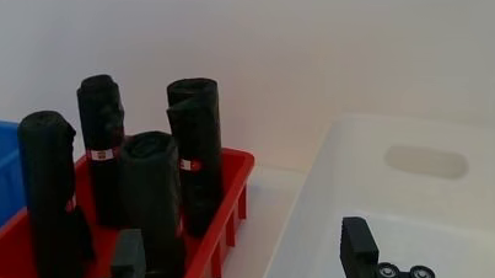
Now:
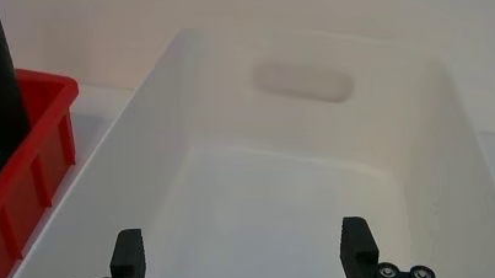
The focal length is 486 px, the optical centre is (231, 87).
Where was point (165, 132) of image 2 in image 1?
[323, 194]
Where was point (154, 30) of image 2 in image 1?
[301, 121]
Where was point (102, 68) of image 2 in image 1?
[256, 150]
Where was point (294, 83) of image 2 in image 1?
[419, 163]
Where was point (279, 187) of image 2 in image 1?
[409, 246]
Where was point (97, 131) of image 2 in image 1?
[257, 197]
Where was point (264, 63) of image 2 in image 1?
[396, 147]
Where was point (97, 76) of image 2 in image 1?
hidden
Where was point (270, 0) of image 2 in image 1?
[396, 100]
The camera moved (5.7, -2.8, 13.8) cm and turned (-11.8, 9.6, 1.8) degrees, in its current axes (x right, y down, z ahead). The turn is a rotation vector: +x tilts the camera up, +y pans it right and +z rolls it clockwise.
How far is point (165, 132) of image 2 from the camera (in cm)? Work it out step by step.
Match in image 1: (323, 194)
Lens distortion: small
Corrected for the turn = (323, 194) rotated by (11.8, -9.6, -1.8) degrees = (241, 90)
Shift in x = 241 - 165 = 76 px
Pixels from centre = 241 - 231 = 10 px
Depth = (focal length * move right - pixels from centre * move ahead) / shift = (486 * 5.7 - 10 * 13.8) / 76 = (2770.2 - 138) / 76 = 2632.2 / 76 = 34.6 cm
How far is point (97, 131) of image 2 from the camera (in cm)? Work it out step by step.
Match in image 1: (257, 197)
Lens distortion: small
Corrected for the turn = (257, 197) rotated by (11.8, -9.6, -1.8) degrees = (177, 96)
Shift in x = 177 - 97 = 80 px
Pixels from centre = 177 - 231 = -54 px
Depth = (focal length * move right - pixels from centre * move ahead) / shift = (486 * 5.7 - (-54) * 13.8) / 80 = (2770.2 - (-745.2)) / 80 = 3515.4 / 80 = 43.9 cm
